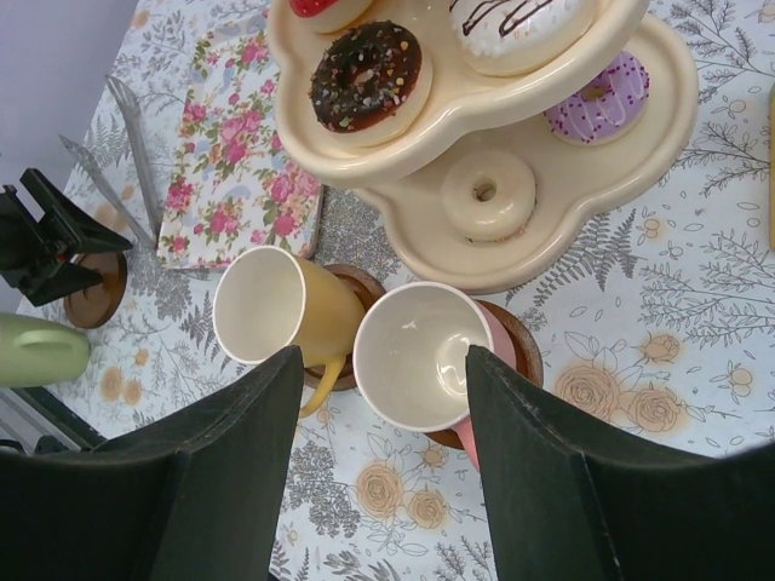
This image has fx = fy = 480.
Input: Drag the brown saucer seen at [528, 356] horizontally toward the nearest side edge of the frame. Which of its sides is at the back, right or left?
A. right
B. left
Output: B
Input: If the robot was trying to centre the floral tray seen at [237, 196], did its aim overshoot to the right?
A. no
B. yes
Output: B
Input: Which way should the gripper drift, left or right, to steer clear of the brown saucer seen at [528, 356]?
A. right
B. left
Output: B
